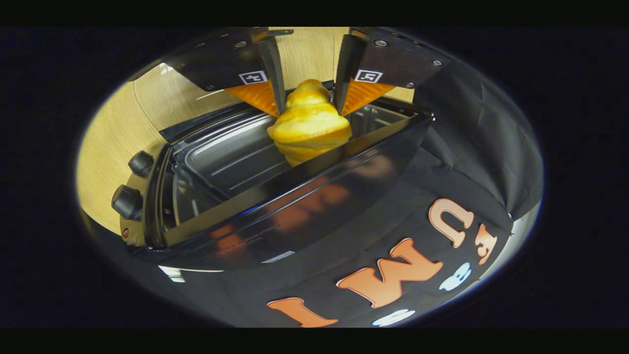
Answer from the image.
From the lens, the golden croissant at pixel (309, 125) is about eleven centimetres away.
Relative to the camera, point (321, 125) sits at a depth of eleven centimetres.
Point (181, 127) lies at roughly sixteen centimetres from the camera.
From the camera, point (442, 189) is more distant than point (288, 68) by forty-five centimetres.
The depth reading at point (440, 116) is sixty-nine centimetres.
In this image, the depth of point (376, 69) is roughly six centimetres.
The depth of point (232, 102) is twenty centimetres.
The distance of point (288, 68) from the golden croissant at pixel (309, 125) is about nineteen centimetres.
